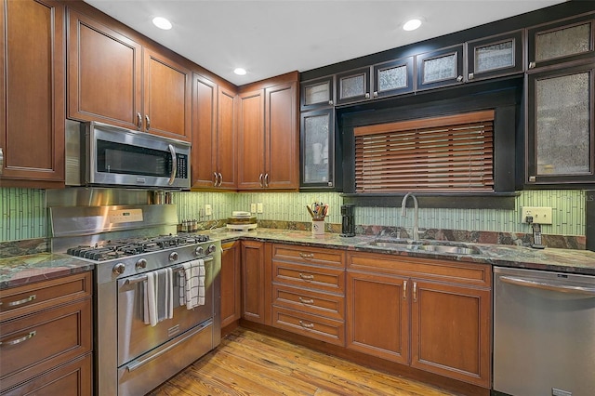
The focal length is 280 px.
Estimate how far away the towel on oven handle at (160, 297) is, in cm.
186.3
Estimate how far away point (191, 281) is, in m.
2.096
